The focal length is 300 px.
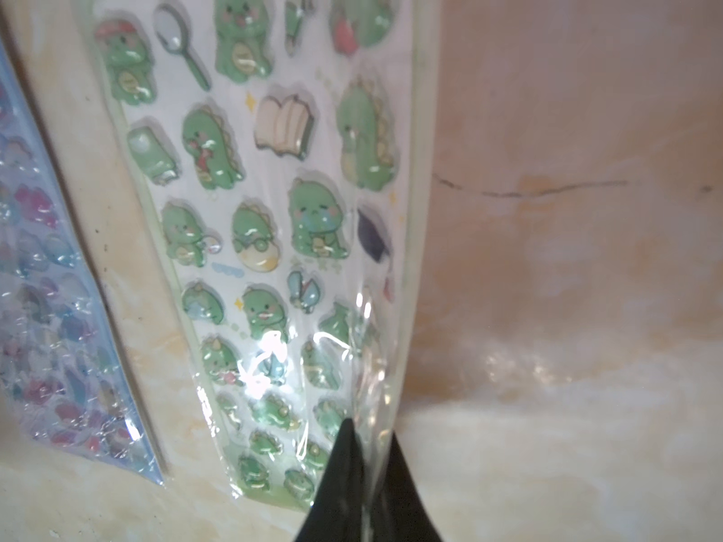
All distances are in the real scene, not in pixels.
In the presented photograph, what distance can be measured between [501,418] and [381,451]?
38 millimetres

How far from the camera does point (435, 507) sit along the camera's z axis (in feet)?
0.362

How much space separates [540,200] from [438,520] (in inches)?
4.35

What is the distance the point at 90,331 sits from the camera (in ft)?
0.416

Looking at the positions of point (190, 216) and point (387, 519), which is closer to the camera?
point (387, 519)

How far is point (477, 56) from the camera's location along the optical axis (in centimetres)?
5.9

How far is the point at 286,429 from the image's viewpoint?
114mm

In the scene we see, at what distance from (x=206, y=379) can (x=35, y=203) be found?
84 mm

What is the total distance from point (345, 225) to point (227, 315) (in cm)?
5.3

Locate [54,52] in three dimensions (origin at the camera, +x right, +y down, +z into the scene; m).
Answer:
(-0.086, -0.057, 0.085)

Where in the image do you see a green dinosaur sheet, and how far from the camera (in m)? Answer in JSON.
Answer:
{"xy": [269, 235], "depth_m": 0.086}

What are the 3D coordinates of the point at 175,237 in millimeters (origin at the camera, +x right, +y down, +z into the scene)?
(-59, -10, 96)

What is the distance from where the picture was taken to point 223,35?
0.070 m

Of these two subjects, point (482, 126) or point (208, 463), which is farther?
point (208, 463)

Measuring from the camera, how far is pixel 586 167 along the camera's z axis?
6.1 cm

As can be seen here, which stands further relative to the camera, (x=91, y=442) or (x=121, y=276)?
(x=91, y=442)

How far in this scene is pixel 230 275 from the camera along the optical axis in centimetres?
9.5

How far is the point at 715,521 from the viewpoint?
8.2 cm

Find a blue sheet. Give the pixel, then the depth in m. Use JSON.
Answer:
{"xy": [12, 282], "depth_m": 0.130}
